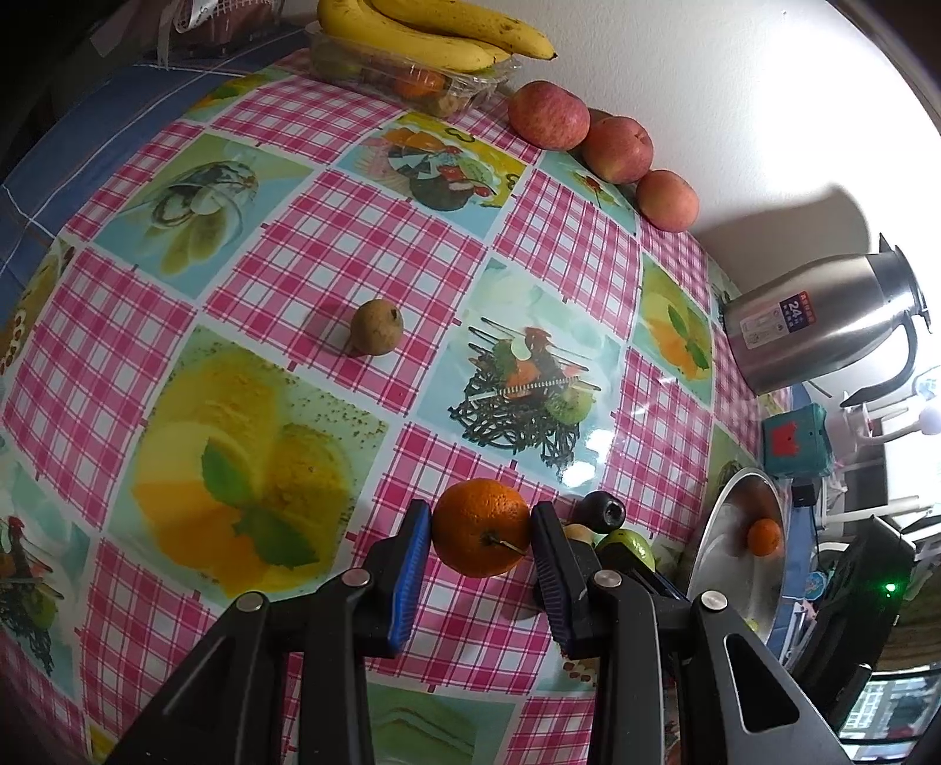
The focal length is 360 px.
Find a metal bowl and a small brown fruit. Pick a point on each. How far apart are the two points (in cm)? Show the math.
Metal bowl: at (717, 559), depth: about 25.7 cm
Small brown fruit: at (377, 319), depth: about 15.3 cm
Gap across the image: about 31.5 cm
Depth gap = 25.7 - 15.3 = 10.4 cm
Straight-line distance = sqrt(gap across the image^2 + depth gap^2) = sqrt(31.5^2 + 10.4^2) = 33.2 cm
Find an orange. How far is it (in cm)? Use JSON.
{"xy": [478, 511], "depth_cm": 11.1}
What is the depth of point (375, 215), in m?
0.19
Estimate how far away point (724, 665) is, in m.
0.04
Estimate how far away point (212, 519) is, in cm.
12.4
